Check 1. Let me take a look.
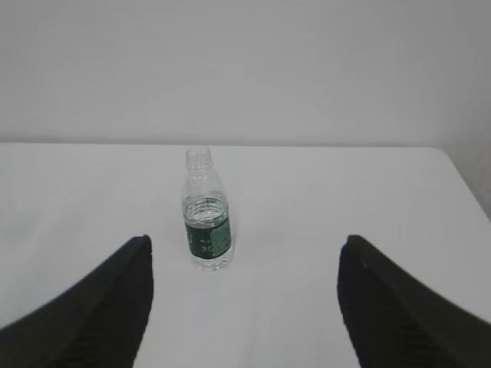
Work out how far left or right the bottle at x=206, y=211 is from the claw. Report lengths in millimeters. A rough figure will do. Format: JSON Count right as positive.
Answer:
{"right_mm": -40}
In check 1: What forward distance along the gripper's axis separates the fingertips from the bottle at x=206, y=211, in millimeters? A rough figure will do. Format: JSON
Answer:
{"answer_mm": 294}
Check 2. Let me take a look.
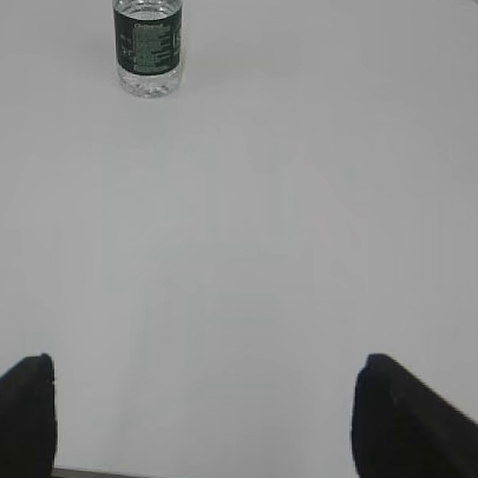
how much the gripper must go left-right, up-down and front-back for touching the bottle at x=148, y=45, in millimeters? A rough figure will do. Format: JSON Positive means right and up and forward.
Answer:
{"right_mm": -38, "up_mm": 30, "forward_mm": 430}
